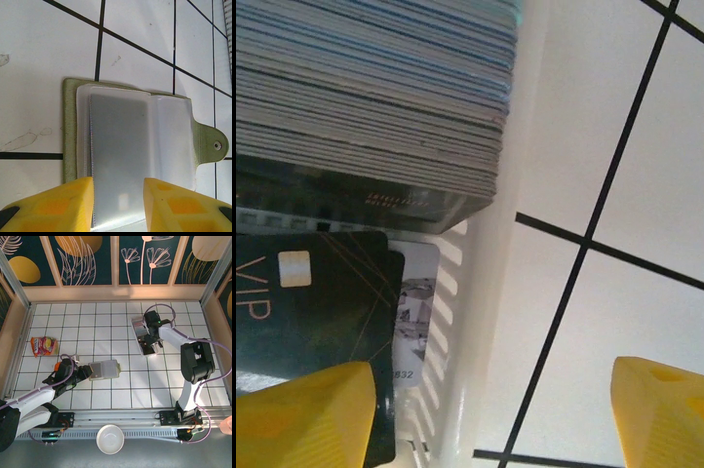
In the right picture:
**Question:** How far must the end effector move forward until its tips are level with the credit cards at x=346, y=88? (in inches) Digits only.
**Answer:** 0.4

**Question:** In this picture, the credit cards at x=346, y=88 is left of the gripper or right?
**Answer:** left

